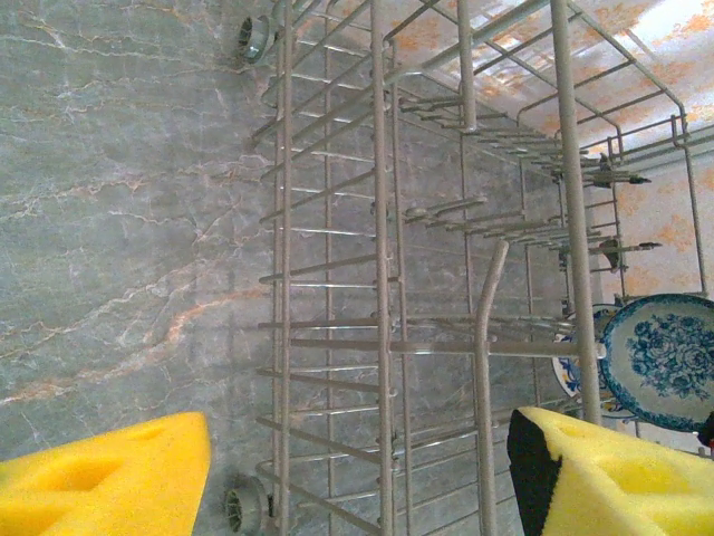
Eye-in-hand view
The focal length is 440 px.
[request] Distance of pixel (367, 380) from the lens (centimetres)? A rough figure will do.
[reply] 38
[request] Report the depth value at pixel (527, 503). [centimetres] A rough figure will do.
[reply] 8
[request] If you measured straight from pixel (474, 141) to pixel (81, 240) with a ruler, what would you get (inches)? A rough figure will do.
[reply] 17
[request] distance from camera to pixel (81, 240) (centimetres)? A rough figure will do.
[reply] 26
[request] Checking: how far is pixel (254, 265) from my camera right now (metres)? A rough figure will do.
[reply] 0.33
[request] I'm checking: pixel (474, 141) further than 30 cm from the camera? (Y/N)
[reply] Y
